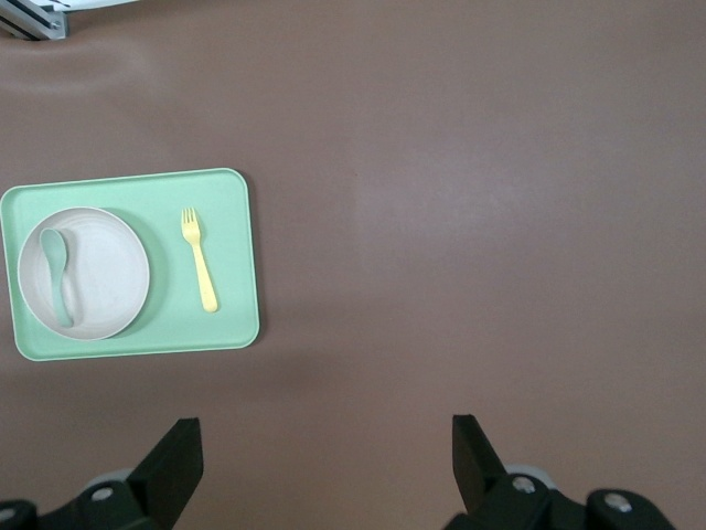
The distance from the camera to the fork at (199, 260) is 63.1 centimeters.
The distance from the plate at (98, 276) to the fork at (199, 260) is 15.8 centimeters.
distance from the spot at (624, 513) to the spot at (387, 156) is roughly 56.5 centimeters
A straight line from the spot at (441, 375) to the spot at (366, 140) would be 36.0 centimeters long.
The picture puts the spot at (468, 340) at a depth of 62.3 centimeters.
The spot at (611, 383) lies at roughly 61.6 centimeters from the camera.
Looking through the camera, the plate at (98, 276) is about 63.9 centimeters away.
